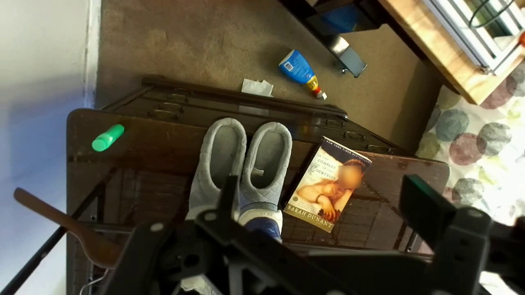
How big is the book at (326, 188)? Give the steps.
Actual size ~ 20.5 cm
Opposite edges: (308, 221), (349, 148)
Size in the image = sqrt((349 - 308)**2 + (221 - 148)**2) = 84 px
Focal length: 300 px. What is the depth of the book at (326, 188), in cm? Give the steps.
Depth = focal length * actual size / size in the image = 300 * 20.5 / 84 = 73.2 cm
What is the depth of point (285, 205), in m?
0.717
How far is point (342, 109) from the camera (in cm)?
145.0
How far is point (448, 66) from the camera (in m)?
0.675
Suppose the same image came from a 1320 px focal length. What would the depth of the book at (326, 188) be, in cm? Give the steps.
Depth = focal length * actual size / size in the image = 1320 * 20.5 / 84 = 322.1 cm
